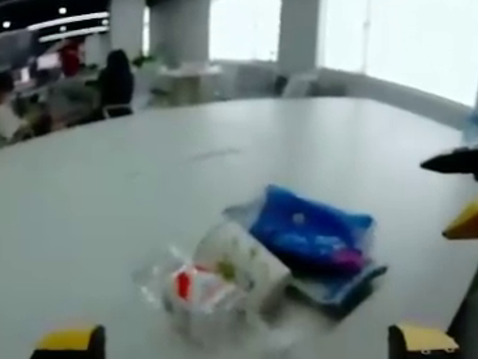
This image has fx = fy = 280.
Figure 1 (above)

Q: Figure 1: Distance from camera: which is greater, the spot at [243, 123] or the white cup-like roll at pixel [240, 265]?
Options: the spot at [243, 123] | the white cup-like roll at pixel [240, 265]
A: the spot at [243, 123]
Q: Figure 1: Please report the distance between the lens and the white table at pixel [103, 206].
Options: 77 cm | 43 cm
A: 43 cm
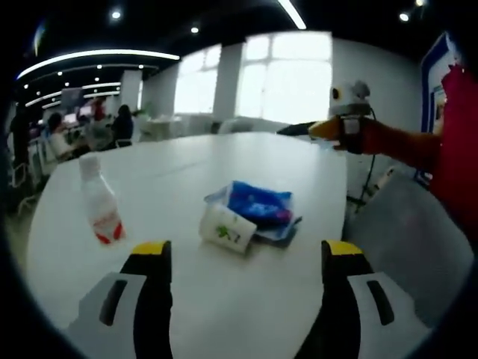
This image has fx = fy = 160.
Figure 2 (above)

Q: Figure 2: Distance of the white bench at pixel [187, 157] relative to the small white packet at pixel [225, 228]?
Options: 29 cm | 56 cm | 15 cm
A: 56 cm
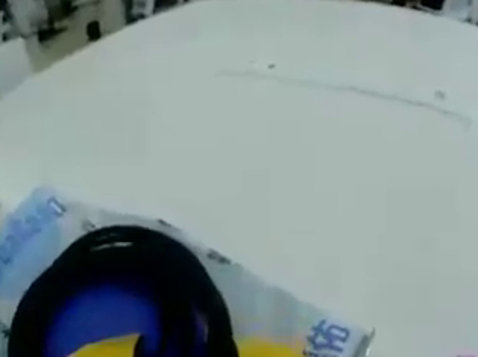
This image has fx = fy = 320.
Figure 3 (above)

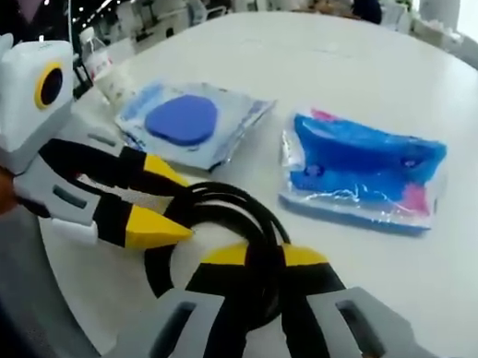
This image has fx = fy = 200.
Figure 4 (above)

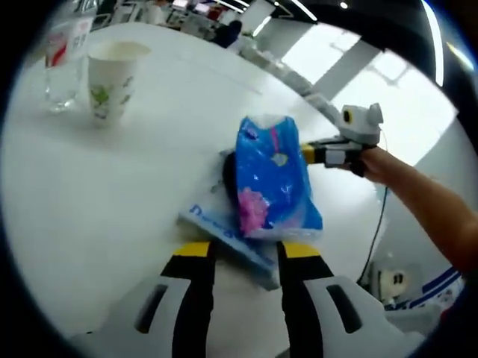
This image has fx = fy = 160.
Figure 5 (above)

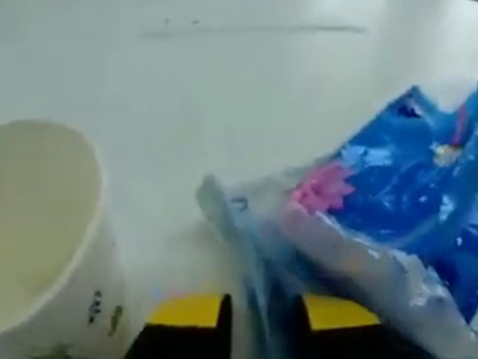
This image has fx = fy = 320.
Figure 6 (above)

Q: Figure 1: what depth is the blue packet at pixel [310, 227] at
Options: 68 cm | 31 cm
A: 31 cm
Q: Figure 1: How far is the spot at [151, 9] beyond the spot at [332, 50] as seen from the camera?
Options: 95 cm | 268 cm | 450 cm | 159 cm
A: 268 cm
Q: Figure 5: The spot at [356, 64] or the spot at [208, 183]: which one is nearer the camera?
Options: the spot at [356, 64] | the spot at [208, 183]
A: the spot at [208, 183]
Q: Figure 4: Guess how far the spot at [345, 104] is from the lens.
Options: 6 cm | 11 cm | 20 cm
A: 20 cm
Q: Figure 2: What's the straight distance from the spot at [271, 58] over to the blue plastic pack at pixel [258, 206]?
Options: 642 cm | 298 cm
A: 298 cm
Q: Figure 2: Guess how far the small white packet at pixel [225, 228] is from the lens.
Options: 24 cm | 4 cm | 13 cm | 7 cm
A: 24 cm
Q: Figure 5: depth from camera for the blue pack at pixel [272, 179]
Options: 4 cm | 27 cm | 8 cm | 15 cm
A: 15 cm
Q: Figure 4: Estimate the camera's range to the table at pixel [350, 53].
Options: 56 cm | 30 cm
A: 30 cm
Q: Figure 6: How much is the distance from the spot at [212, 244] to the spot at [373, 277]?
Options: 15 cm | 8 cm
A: 8 cm
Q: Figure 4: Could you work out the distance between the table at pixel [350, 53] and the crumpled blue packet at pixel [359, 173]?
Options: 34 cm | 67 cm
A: 34 cm
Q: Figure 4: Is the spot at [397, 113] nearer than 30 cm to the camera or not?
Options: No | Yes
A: Yes
